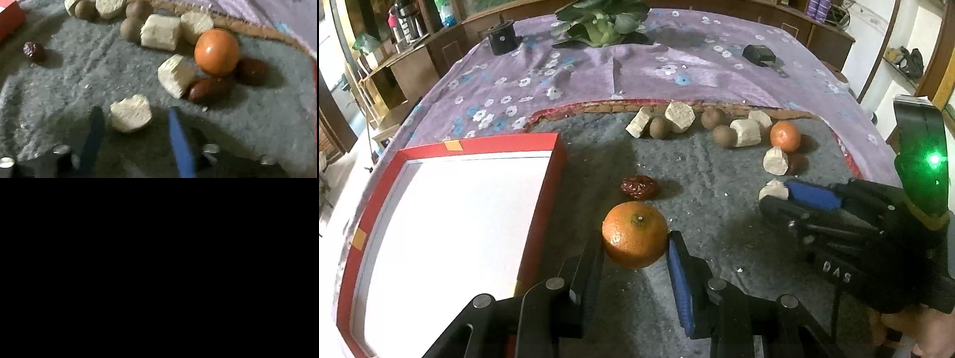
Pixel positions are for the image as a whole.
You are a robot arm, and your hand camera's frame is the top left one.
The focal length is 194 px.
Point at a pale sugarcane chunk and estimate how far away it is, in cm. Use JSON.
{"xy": [131, 117], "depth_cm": 11.4}
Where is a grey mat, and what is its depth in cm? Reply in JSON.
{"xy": [84, 86], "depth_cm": 14.9}
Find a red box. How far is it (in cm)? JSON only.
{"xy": [1, 25], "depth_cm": 18.6}
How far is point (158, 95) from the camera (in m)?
0.137
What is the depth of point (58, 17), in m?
0.208
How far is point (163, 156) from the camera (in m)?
0.110
